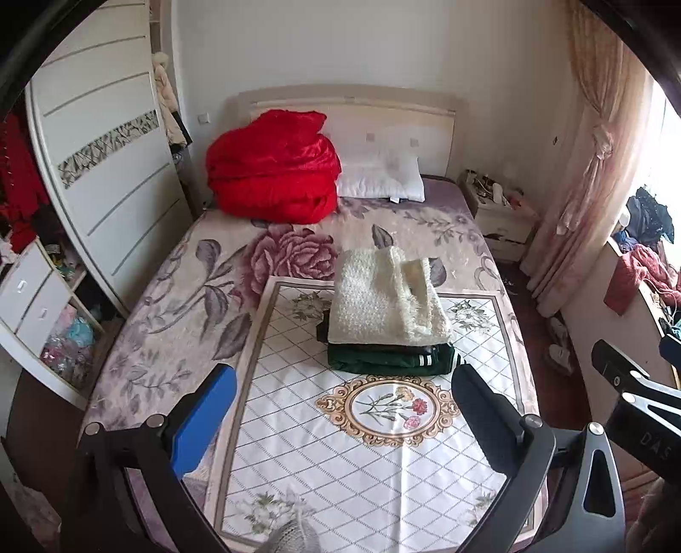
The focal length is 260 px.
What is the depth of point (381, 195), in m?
1.24
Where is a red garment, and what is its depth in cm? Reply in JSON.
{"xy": [273, 169], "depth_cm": 108.4}
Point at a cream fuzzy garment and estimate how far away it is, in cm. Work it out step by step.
Position in the image: (386, 300)
Opposite edges: (334, 293), (437, 297)
Size in pixels = √((437 − 334)² + (297 − 293)²) = 103 px
Actual size ≈ 29.0 cm
Distance = focal length × actual size ÷ size in pixels = 260 × 29.0 ÷ 103 = 73.2 cm
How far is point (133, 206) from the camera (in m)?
1.18
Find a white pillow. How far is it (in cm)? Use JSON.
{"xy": [370, 173], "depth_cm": 129.5}
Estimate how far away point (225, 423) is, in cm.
54.0
